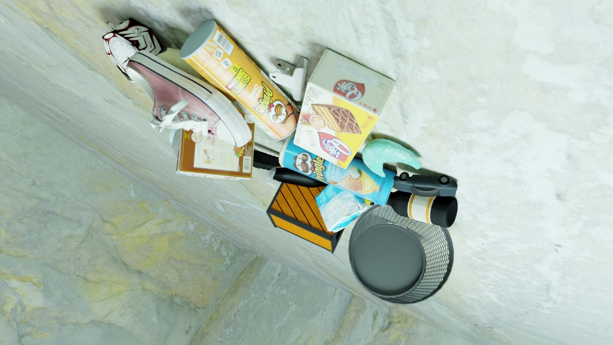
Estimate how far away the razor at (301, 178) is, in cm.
95.5
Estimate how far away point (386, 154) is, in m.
0.752
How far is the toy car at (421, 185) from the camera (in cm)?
78.9
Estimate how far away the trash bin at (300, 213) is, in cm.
110.9
